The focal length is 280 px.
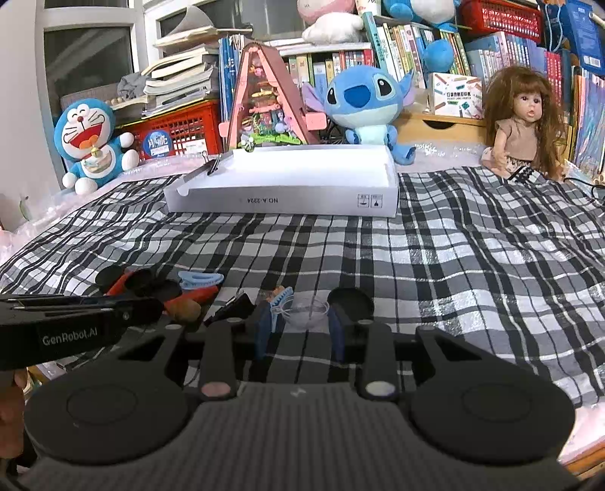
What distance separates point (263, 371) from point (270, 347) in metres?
0.02

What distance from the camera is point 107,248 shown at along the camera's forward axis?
282 mm

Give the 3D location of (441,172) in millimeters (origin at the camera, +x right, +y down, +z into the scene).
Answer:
(219, -104, 386)

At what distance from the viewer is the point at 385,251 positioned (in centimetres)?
24.5

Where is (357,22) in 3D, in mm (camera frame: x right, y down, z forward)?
(135, -501, 495)

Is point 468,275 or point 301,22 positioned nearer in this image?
point 468,275

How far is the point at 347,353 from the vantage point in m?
0.09

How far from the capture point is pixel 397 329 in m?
0.17

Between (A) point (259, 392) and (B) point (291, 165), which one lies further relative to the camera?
(B) point (291, 165)

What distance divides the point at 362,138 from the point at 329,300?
1.224ft

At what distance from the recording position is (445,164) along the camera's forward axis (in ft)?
1.47

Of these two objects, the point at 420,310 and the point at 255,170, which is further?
the point at 255,170

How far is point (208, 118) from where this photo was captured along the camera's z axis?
58.2 cm

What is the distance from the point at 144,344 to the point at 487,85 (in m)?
0.70

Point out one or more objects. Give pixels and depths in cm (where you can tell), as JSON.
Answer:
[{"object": "long-haired doll", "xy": [525, 121], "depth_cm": 36.4}, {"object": "window", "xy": [90, 49]}, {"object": "crowded bookshelf", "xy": [416, 49], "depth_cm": 48.7}]

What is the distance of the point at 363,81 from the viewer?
0.41m

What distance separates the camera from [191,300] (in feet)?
0.63

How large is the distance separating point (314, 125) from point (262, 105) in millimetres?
106
